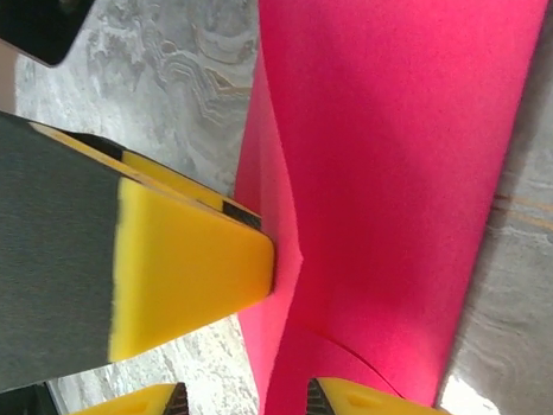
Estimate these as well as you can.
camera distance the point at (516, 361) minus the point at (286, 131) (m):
-0.05
